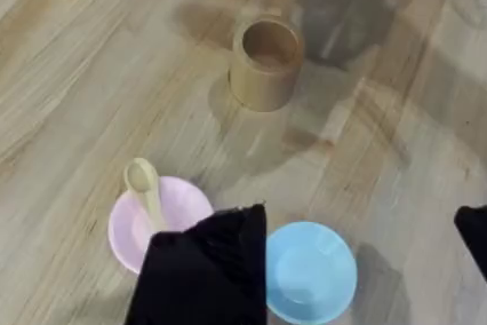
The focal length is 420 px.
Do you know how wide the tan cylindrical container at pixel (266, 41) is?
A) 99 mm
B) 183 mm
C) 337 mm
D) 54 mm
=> D
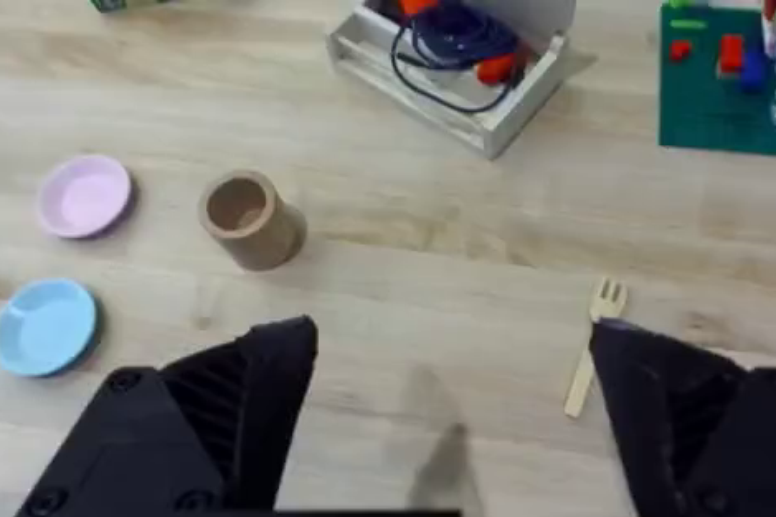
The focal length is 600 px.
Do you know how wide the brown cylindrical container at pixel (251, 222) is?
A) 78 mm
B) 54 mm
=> B
